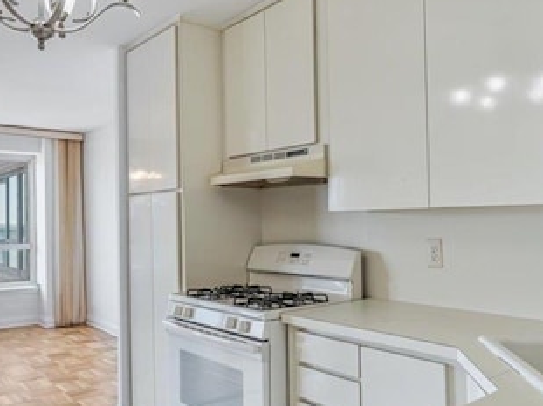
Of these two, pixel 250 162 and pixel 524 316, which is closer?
pixel 524 316

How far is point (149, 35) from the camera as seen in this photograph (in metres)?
2.93

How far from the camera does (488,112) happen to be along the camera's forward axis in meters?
1.83

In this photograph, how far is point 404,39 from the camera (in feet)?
6.76

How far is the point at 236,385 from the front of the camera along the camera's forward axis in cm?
215

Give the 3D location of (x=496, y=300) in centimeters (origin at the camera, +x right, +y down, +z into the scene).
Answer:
(87, 39, 211)

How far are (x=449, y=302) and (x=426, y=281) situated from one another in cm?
13

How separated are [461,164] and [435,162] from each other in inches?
3.9

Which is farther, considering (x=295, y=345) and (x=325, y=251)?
(x=325, y=251)

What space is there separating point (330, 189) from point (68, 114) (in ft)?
11.7

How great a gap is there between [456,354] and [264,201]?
164 centimetres

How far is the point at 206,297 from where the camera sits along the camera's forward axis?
96.6 inches

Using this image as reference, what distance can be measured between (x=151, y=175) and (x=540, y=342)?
2.05 m

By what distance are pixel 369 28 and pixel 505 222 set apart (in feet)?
3.13

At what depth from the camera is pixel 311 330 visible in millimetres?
2006

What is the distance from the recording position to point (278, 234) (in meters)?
2.92

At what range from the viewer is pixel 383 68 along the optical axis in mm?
2130

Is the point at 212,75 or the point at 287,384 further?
the point at 212,75

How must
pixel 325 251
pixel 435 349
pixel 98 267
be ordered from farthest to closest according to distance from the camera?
pixel 98 267 → pixel 325 251 → pixel 435 349

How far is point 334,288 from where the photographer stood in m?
2.48

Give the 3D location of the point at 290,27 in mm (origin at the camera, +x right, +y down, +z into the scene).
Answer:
(77, -861, 2506)

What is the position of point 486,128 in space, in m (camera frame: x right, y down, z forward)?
(0.72, -0.25, 1.84)

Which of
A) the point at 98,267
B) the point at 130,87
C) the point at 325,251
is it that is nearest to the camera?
the point at 325,251
